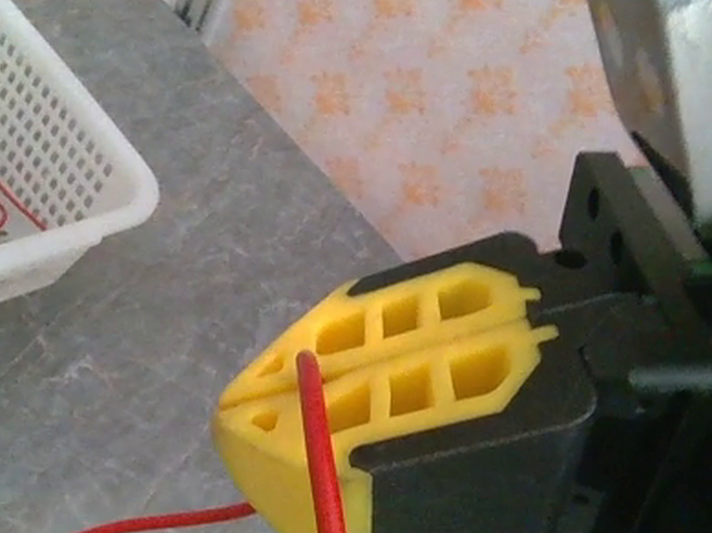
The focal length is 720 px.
viewer distance to the point at column 499, row 174: 705 mm
camera range to the point at column 442, row 174: 741 mm
greater camera distance (the point at column 665, row 300, the point at column 139, row 146): the point at column 139, row 146
nearest pick (the point at column 210, row 88, the point at column 393, row 513): the point at column 393, row 513
viewer distance to the point at column 701, row 376: 108 mm
distance between the point at column 139, row 146 and the point at column 499, row 174: 335 mm
